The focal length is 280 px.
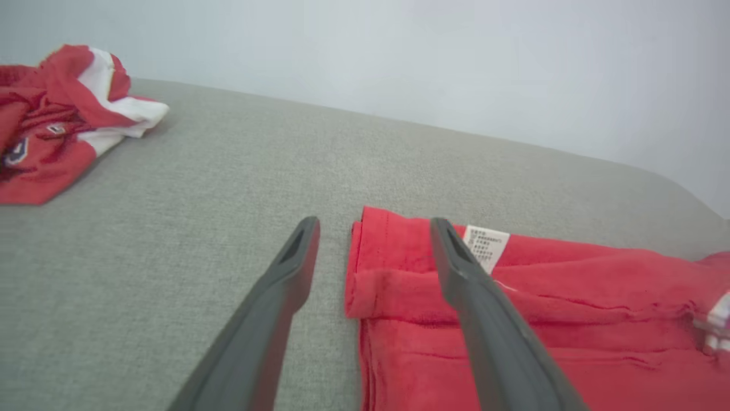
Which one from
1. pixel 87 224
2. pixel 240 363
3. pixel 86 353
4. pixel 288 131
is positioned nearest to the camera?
pixel 240 363

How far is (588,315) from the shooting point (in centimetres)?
17.5

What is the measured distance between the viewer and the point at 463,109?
22.48 inches

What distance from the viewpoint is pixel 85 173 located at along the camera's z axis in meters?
0.194

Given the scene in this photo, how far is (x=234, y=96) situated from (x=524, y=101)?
21.85 inches

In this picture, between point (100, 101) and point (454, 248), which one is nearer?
point (454, 248)

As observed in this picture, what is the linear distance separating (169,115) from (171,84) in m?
0.095

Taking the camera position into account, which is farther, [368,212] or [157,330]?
[368,212]

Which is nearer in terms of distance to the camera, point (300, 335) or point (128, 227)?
point (300, 335)

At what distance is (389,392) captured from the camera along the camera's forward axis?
0.130m

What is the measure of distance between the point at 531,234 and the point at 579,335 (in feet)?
0.306

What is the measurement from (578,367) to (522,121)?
57.6 cm

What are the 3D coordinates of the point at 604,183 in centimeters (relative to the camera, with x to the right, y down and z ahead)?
(32.3, -4.4, 36.2)

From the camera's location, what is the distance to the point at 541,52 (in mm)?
506

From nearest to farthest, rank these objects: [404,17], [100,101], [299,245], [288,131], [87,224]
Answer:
[299,245]
[87,224]
[100,101]
[288,131]
[404,17]

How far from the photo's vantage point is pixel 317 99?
53.6 centimetres

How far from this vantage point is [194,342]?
13.5 centimetres

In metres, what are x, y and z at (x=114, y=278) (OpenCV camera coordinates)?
(-0.140, 0.035, 0.147)

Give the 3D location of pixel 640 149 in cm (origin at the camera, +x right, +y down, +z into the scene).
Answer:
(69.3, -16.7, 66.3)

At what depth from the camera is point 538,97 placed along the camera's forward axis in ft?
1.847

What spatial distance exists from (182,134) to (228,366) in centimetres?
26.3

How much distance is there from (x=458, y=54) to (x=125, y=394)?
609 millimetres

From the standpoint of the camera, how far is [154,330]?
0.441 ft
